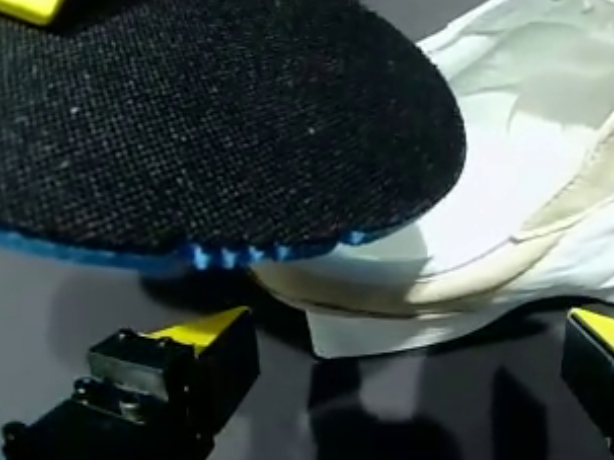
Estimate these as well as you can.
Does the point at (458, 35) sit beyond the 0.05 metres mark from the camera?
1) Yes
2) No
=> 1
